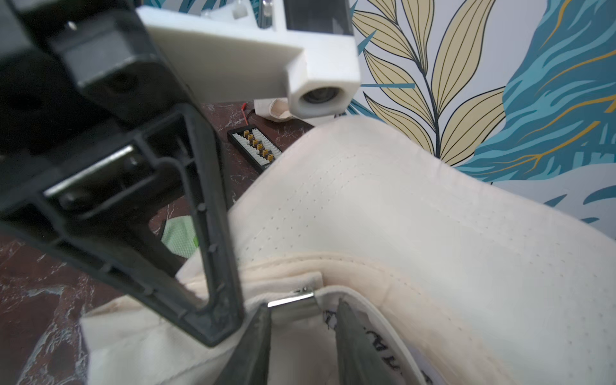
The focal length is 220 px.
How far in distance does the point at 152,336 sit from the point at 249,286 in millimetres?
37

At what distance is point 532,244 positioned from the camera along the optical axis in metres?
0.11

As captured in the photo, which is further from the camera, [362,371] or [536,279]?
[536,279]

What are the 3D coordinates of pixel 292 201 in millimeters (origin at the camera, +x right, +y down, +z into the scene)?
(-5, 5, 99)

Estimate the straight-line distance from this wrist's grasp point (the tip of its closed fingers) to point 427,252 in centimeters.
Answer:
6.7

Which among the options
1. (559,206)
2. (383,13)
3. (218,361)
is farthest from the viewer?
(383,13)

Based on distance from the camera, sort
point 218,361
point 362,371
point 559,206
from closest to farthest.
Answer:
point 362,371
point 218,361
point 559,206

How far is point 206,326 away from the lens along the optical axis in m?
0.08

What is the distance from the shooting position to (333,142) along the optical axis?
0.374ft

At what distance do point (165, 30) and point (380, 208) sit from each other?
4.55 inches

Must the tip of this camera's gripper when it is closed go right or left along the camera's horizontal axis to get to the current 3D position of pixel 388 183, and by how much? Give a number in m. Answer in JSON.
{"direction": "right", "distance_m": 0.048}

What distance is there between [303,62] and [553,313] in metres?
0.14

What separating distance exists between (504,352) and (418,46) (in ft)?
1.79

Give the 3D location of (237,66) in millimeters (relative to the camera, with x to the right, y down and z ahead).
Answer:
(-28, -49, 93)

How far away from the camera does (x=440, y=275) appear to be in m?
0.10

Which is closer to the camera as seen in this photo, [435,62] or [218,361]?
[218,361]

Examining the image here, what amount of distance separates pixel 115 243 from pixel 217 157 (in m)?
0.05

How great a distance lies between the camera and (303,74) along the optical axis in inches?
3.47

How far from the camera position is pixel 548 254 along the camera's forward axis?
0.350 feet

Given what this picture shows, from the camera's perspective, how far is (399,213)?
11.8 centimetres

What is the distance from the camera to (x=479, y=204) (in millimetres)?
127

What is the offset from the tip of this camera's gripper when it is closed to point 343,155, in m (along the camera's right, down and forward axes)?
(0.021, -0.068, 0.021)

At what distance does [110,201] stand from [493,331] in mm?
152

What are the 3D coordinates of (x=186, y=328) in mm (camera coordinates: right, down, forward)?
(-42, 47, 79)

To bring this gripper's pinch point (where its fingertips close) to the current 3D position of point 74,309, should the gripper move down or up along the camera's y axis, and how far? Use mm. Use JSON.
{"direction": "down", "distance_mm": 65}

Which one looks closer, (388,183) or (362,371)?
(362,371)

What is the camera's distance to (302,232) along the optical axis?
0.10m
